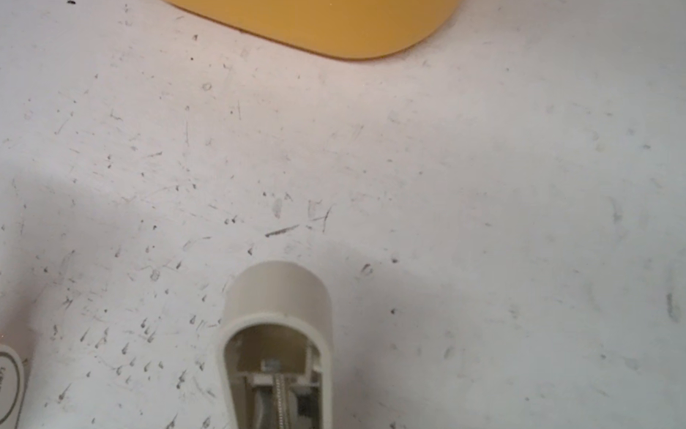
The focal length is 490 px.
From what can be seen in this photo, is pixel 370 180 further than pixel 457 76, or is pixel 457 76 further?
pixel 457 76

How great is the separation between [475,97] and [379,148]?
4.0 cm

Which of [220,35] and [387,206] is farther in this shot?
[220,35]

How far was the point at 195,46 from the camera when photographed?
205 mm

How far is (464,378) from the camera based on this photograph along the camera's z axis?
0.489 feet

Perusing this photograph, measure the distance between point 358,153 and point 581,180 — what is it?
0.074 m

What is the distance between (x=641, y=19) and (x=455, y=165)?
9.2cm

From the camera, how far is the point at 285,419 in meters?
0.096

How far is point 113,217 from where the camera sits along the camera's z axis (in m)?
0.169

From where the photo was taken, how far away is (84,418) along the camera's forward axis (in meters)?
0.138

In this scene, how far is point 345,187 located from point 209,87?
0.222 ft

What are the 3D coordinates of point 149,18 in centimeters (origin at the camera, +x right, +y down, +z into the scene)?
(-8.3, -7.6, 21.2)

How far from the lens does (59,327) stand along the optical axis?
0.151m

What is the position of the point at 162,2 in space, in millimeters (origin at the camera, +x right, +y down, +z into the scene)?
(-78, -83, 216)

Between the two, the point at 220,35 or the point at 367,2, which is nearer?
the point at 367,2

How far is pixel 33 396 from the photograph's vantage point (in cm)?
14.0

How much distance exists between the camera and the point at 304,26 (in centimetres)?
18.5

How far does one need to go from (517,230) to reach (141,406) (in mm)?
132

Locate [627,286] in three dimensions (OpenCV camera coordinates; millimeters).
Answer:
(86, 22, 165)

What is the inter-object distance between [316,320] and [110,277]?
0.105m

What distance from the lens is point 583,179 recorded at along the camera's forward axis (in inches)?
7.15
